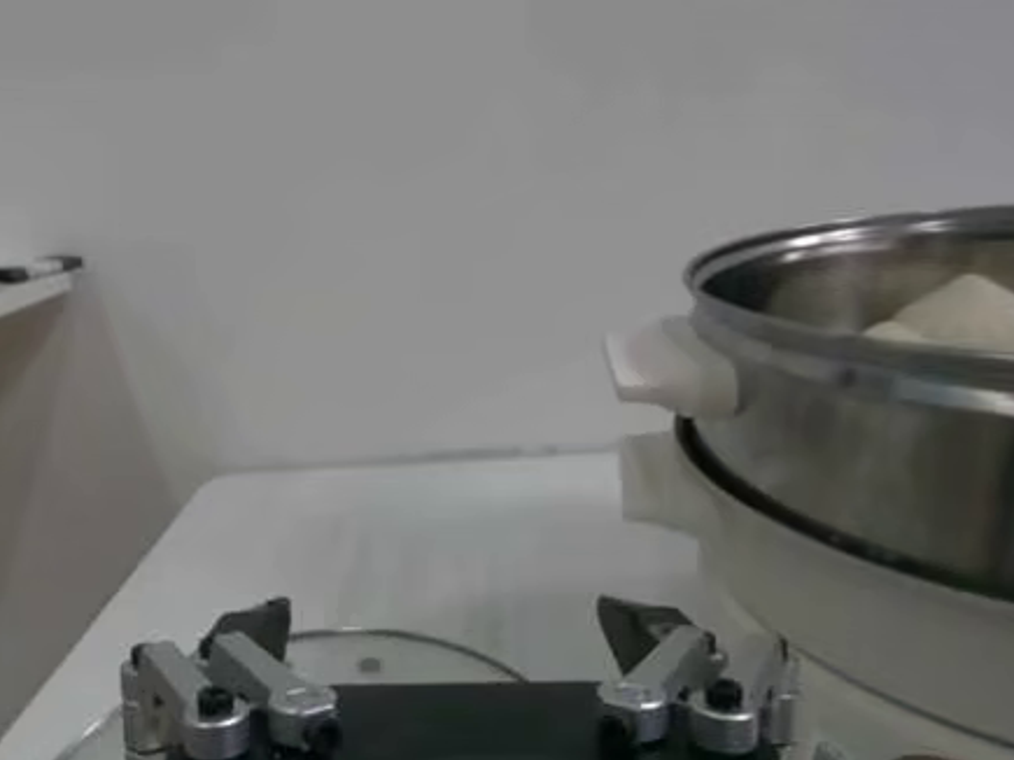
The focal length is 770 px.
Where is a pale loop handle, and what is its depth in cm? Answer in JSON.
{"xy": [670, 371], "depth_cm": 29.9}
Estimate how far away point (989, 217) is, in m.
0.40
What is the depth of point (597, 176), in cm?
61.8
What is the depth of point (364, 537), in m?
0.60
